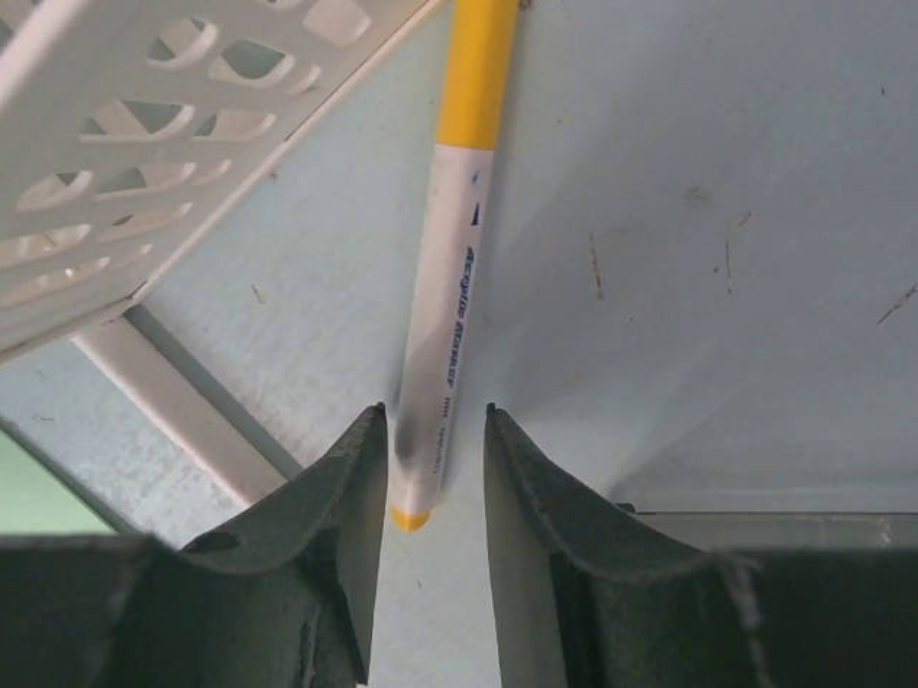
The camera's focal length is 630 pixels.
1. How far forward of the tool tip is the yellow-capped marker at pixel [442, 264], along the tool axis?
18mm.
2. Tell me the sideways distance I'd have to cover to line up with the yellow cap at pixel [407, 522].
7mm to the left.
3. In the left-right direction, how far is the yellow-capped marker at pixel [442, 264] from the fingers?
2mm to the right.
